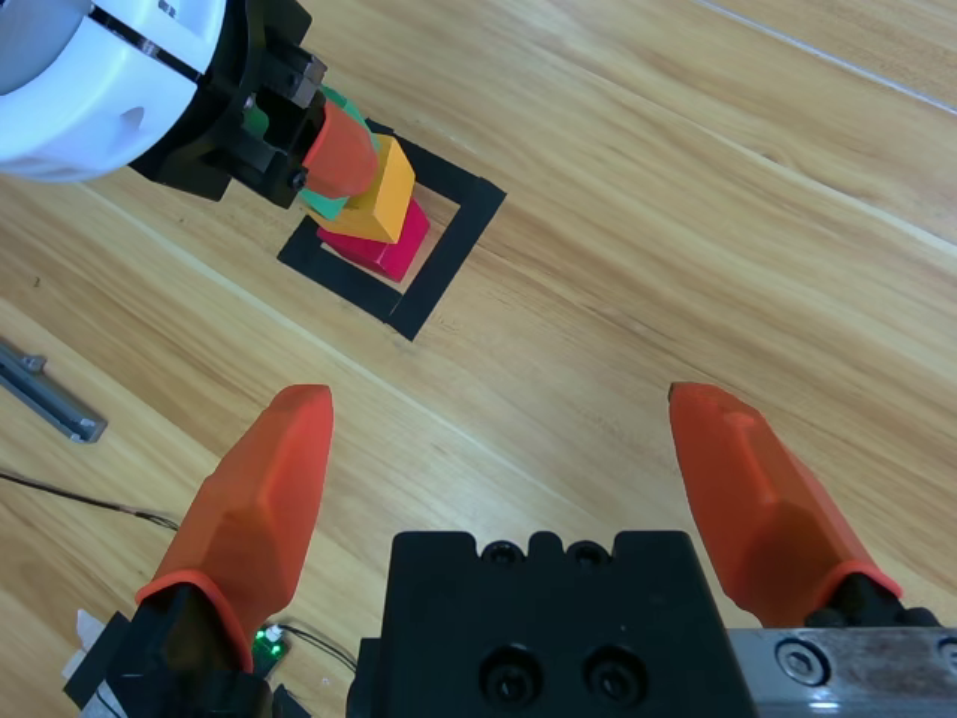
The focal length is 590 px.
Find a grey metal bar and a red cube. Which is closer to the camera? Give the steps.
Grey metal bar: at (54, 398), depth ≈ 35.3 cm
Red cube: at (382, 250), depth ≈ 30.8 cm
Depths: 30.8 < 35.3
Answer: red cube
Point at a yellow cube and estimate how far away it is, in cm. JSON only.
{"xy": [382, 189], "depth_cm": 26.5}
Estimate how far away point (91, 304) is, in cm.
37.2
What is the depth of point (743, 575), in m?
0.108
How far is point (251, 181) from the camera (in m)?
0.175
